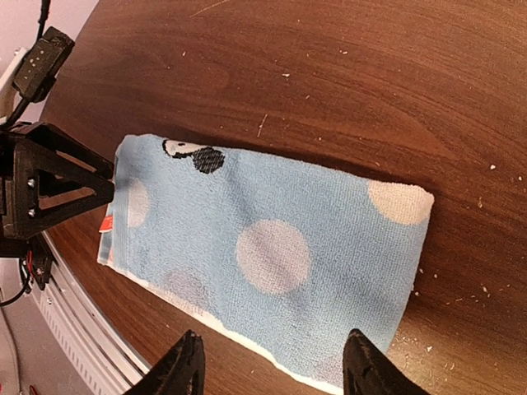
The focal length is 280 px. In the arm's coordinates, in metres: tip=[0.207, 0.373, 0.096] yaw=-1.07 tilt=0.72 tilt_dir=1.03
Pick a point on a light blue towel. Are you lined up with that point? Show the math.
Light blue towel: at (288, 254)
Going straight down, the gripper lands at: (317, 309)
Error right in the image ≈ -0.016 m
Error up in the image ≈ 0.033 m
Image right, in the arm's axes = (cos(yaw), sin(yaw)) = (cos(-1.07), sin(-1.07)) = (0.480, -0.877)
Image up, in the arm's axes = (-sin(yaw), cos(yaw)) = (0.877, 0.480)
Move = error right × image right + error up × image up = -0.016 × (0.480, -0.877) + 0.033 × (0.877, 0.480) = (0.021, 0.030) m
Target = tip + move = (0.207, 0.373) + (0.021, 0.030) = (0.228, 0.403) m
Length of the move = √(0.021² + 0.030²) = 0.037 m
Lined up (within 0.02 m)? 0.037 ≥ 0.02, so no
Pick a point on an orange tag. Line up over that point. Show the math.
Orange tag: at (107, 225)
Going straight down, the gripper lands at: (317, 309)
Error right in the image ≈ -0.187 m
Error up in the image ≈ 0.054 m
Image right, in the arm's axes = (cos(yaw), sin(yaw)) = (cos(-1.07), sin(-1.07)) = (0.480, -0.877)
Image up, in the arm's axes = (-sin(yaw), cos(yaw)) = (0.877, 0.480)
Move = error right × image right + error up × image up = -0.187 × (0.480, -0.877) + 0.054 × (0.877, 0.480) = (-0.042, 0.190) m
Target = tip + move = (0.207, 0.373) + (-0.042, 0.190) = (0.165, 0.563) m
Length of the move = √((-0.042)² + 0.190²) = 0.195 m
Lined up to begin with (within 0.02 m)? 0.195 ≥ 0.02, so no
